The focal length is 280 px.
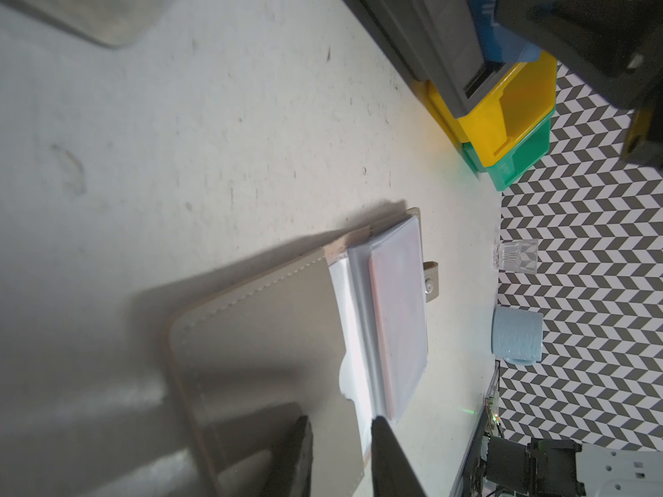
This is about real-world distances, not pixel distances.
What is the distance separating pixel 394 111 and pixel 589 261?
701mm

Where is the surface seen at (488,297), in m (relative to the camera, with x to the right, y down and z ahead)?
(0.287, 0.085, 0.504)

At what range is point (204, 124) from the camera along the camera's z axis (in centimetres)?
7.2

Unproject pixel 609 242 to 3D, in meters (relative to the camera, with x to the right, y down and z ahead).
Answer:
(0.596, -0.014, 0.596)

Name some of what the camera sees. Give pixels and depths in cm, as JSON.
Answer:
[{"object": "grey cover", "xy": [266, 327], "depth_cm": 8.7}]

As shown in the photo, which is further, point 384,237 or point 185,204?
point 384,237

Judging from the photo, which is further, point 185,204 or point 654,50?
point 654,50

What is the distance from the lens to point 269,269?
0.089 m

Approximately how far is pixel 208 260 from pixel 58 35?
46 mm

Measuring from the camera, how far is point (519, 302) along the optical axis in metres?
0.683

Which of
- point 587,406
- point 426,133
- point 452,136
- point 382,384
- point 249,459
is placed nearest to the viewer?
point 249,459

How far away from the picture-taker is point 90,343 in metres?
0.053

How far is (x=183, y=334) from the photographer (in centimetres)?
6.7

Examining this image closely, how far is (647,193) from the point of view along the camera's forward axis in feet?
1.855

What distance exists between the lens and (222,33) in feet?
0.253

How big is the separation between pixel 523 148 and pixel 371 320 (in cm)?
35.9

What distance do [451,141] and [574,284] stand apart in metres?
0.582

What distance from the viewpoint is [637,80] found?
127 millimetres
